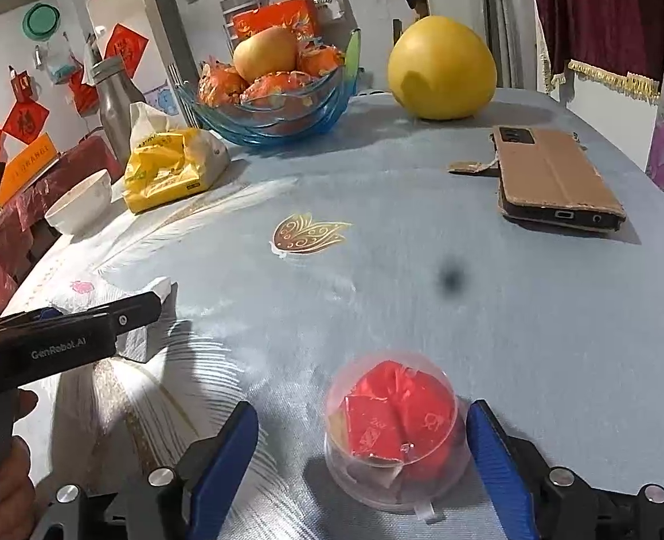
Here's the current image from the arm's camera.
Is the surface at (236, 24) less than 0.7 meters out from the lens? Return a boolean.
False
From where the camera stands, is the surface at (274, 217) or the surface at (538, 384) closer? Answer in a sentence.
The surface at (538, 384) sits closer.
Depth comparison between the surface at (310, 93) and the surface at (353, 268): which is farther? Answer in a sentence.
The surface at (310, 93) is the farther one.
